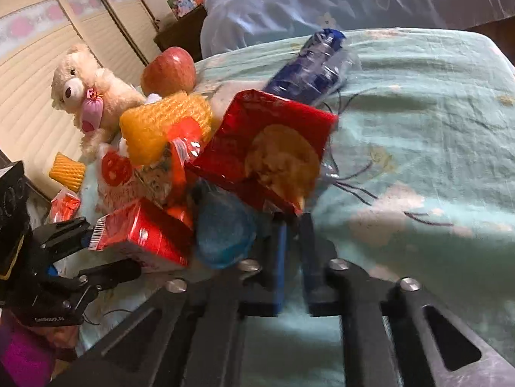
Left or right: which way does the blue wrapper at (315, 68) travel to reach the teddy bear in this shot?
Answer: left
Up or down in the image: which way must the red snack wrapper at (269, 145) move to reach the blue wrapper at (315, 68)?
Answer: up
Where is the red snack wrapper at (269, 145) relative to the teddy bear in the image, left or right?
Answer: right
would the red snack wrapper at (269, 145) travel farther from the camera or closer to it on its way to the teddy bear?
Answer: farther
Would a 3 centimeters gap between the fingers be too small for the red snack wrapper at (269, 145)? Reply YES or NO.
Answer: YES
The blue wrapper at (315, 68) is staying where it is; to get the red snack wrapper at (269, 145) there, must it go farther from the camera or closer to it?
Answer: farther
